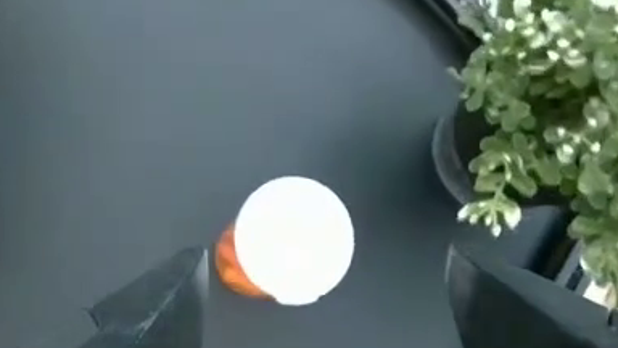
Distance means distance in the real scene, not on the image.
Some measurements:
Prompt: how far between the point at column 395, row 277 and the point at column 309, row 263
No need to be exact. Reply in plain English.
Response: Taking depth into account, the point at column 395, row 277 and the point at column 309, row 263 are 4 inches apart.

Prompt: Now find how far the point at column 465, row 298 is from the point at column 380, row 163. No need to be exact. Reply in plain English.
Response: The direct distance between the point at column 380, row 163 and the point at column 465, row 298 works out to 8 inches.

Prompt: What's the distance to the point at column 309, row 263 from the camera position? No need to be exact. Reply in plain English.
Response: Along the camera's viewing axis, the point at column 309, row 263 is 7 inches out.

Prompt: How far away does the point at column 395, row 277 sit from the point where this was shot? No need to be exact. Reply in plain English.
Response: Measured from the camera, the point at column 395, row 277 is 11 inches away.

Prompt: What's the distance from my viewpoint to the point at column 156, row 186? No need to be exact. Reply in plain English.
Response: The camera is separated from the point at column 156, row 186 by 10 inches.

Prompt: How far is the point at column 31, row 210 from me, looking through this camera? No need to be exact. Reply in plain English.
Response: The distance from the camera to the point at column 31, row 210 is 9 inches.

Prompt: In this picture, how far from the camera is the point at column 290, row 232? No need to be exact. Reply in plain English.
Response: The point at column 290, row 232 appears at a camera distance of 7 inches.

